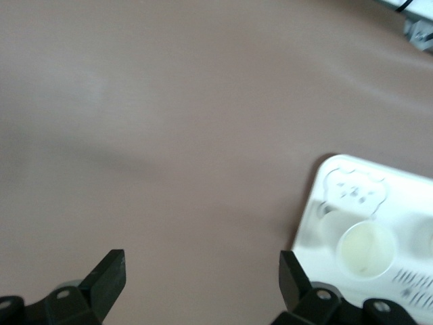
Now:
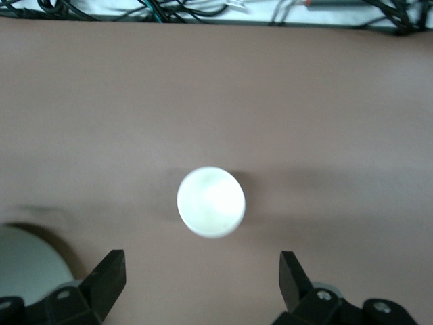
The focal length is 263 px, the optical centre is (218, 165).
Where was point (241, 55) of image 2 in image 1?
out of view
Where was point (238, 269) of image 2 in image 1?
[36, 148]
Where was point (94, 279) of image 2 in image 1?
on the gripper
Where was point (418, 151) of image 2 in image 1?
[233, 78]
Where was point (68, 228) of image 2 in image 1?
out of view
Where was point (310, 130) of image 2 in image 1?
[136, 28]
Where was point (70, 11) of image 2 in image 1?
out of view
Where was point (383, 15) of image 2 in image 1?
out of view
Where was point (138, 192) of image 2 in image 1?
out of view
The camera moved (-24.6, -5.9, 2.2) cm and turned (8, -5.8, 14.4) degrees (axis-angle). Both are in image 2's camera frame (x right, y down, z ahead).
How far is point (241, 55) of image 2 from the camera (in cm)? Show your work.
Match in image 1: out of view, so can't triangulate
Estimated depth ≈ 38.3 cm
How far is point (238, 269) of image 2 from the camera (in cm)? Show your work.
Match in image 1: (36, 148)
Lens distortion: small
Corrected for the turn = (36, 148) rotated by (-8, 5.8, -14.4) degrees = (77, 225)
Shift in x = 77 - 238 = -161 px
Pixels from centre = 77 - 218 = -141 px
Depth = (focal length · move right - pixels from centre · move ahead) / shift = (263 · (-24.6) - (-141) · 2.2) / (-161) = (-6469.8 - (-310.2)) / (-161) = -6159.6 / (-161) = 38.3 cm
